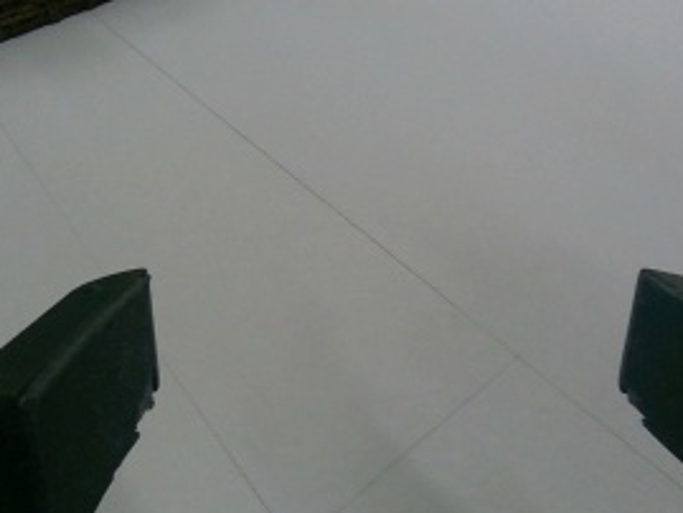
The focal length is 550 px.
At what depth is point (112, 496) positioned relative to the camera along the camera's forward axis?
163 mm

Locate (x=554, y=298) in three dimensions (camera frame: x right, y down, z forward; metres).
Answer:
(0.077, 0.015, 0.199)

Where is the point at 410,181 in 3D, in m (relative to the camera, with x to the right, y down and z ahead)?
(0.030, -0.033, 0.246)

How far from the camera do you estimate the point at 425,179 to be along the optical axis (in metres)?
0.246

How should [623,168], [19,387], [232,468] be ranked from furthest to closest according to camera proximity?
[623,168] → [232,468] → [19,387]

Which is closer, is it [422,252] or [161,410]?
[161,410]

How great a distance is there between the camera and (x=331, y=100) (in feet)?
0.957

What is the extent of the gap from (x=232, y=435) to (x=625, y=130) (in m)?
0.219

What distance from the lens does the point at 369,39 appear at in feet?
1.087

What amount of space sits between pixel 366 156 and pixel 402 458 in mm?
143

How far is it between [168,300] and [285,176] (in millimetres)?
80

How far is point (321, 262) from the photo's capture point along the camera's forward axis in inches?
8.61

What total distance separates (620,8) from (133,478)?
14.08 inches

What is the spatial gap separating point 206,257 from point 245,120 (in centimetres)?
9.3

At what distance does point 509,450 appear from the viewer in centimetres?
16.4

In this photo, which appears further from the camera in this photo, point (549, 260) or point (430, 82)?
point (430, 82)

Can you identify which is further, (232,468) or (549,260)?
(549,260)

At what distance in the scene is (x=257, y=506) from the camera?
0.521 ft

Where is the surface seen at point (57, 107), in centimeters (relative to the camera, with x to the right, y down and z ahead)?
(-16.0, -8.3, 30.8)

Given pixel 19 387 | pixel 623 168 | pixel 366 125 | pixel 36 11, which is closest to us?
pixel 19 387

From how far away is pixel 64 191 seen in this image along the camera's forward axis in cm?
25.9

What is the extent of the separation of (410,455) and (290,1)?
1.042 ft

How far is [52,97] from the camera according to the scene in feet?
1.038
